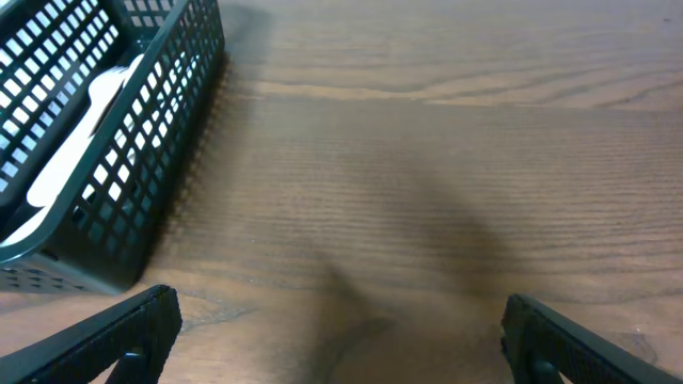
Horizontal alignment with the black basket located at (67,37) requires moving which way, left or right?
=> left
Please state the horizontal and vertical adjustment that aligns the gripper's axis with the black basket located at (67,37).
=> left: 22.5 cm and up: 6.8 cm
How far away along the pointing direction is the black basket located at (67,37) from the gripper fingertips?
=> around 23.7 cm
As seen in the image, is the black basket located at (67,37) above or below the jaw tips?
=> above
